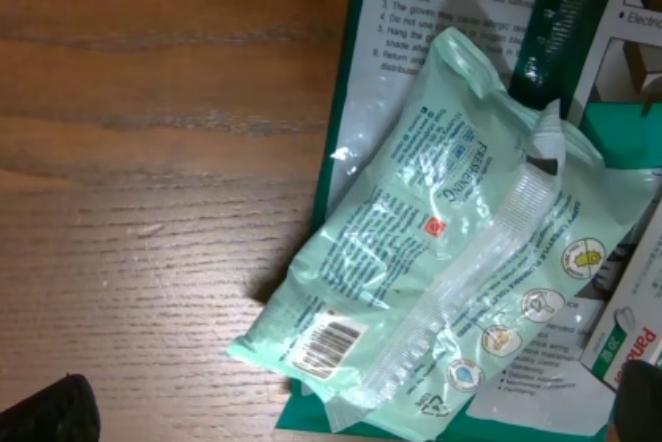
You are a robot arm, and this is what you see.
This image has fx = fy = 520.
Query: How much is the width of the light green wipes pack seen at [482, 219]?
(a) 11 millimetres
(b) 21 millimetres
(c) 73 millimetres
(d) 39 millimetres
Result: c
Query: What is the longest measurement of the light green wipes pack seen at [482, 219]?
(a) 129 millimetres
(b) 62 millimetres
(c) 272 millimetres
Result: a
